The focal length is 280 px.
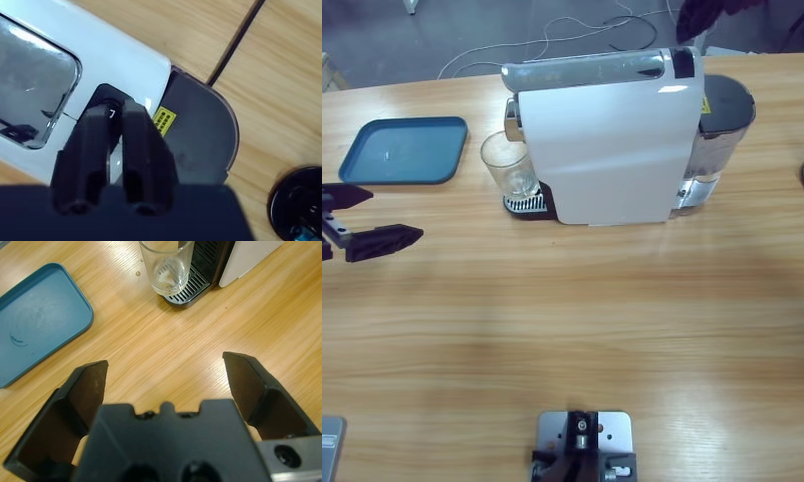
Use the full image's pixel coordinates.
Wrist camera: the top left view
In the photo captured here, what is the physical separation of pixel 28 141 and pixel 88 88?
0.04 meters

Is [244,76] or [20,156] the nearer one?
[20,156]

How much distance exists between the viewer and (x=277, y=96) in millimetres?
380

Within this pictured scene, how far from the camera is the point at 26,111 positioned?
4.76 inches

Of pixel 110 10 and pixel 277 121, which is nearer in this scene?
pixel 110 10

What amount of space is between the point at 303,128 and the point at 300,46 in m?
0.10

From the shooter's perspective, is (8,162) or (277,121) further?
(277,121)

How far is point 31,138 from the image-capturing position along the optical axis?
125mm

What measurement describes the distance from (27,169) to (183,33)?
0.883 ft

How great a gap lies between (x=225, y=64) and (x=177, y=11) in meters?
0.09

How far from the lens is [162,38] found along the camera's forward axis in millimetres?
346

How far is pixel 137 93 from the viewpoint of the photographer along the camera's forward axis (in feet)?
0.43

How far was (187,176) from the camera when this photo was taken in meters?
0.20

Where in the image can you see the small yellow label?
[161, 120]

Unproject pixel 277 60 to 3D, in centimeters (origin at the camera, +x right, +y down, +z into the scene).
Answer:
(14.0, -7.4, 37.3)

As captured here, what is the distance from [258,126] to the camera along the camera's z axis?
0.38 meters

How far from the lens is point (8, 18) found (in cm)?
11.9

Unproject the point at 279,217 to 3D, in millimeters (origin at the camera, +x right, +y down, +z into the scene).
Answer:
(152, 127, 394)
